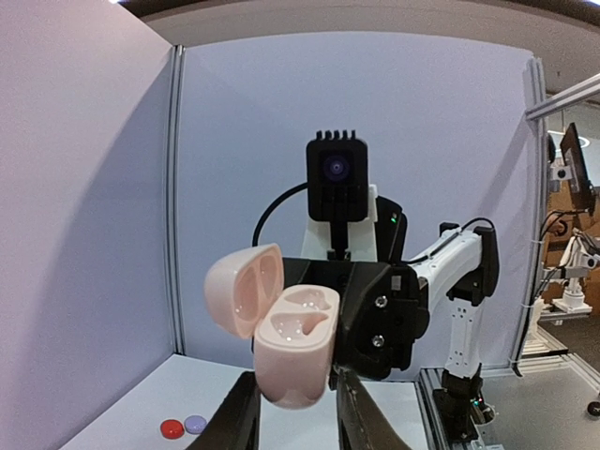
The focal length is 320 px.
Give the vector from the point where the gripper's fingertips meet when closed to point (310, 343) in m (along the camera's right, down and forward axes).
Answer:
(0.003, -0.022, -0.017)

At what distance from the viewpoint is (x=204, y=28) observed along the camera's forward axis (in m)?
2.262

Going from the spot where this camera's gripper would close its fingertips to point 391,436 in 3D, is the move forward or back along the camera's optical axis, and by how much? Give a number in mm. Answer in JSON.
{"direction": "back", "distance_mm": 33}

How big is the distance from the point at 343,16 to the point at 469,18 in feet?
3.375

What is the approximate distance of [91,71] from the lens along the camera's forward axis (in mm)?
519

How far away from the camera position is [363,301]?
0.133 m

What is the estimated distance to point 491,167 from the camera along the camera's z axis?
0.722 metres

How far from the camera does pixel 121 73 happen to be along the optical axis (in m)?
0.618

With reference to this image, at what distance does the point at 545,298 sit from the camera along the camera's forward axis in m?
1.138

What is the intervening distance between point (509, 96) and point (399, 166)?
38.4cm

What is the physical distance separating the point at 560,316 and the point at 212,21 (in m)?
3.030

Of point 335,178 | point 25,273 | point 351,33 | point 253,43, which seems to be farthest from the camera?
point 253,43

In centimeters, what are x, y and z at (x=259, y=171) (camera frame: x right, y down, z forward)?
(-10.1, -13.2, 83.4)

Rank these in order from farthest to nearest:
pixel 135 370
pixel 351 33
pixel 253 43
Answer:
pixel 253 43 → pixel 351 33 → pixel 135 370

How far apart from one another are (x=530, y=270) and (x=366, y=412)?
2.959 feet

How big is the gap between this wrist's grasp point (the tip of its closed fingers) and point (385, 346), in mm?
80

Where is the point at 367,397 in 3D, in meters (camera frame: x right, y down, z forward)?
(0.019, 0.047, 0.076)

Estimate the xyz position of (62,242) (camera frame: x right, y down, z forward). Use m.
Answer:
(-0.448, 0.040, 0.496)

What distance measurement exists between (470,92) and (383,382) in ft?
2.701

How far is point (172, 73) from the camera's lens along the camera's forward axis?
834 mm

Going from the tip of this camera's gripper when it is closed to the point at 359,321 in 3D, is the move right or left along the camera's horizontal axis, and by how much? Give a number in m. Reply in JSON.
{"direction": "right", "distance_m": 0.025}

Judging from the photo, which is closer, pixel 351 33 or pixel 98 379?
pixel 98 379

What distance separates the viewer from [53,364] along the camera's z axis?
1.460 feet

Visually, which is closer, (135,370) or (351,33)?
(135,370)

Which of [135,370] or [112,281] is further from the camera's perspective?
[135,370]

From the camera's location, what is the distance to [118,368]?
2.090 feet

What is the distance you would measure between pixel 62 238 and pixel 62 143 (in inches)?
7.06
